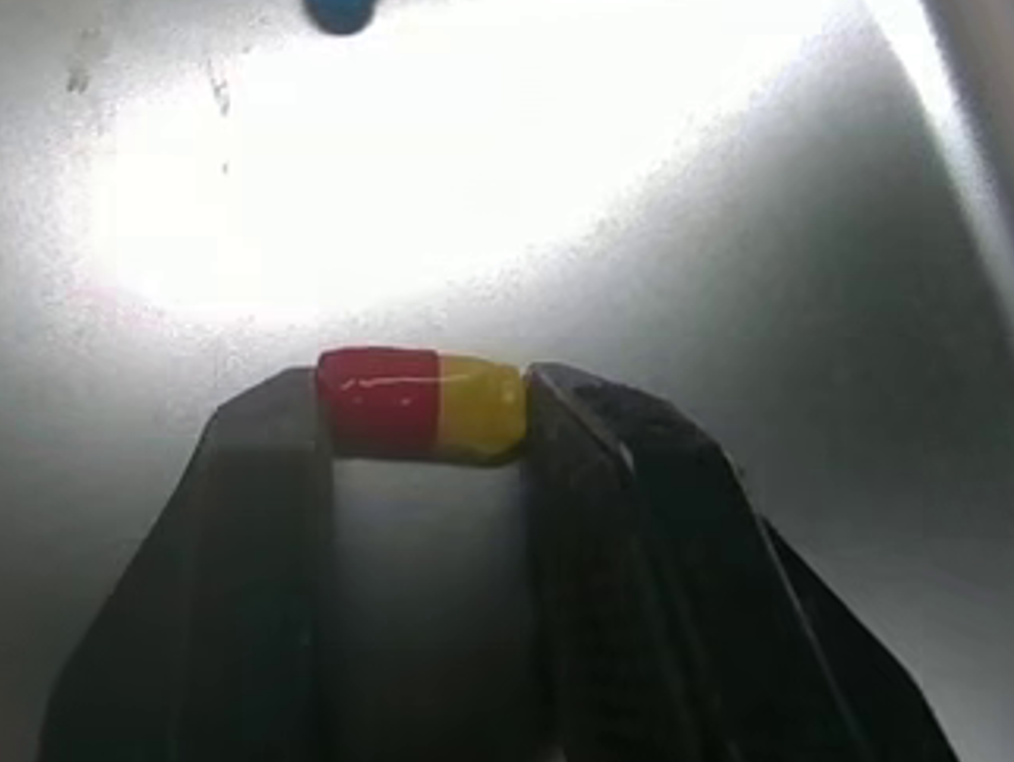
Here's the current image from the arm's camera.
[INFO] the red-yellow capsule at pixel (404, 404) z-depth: 10 cm
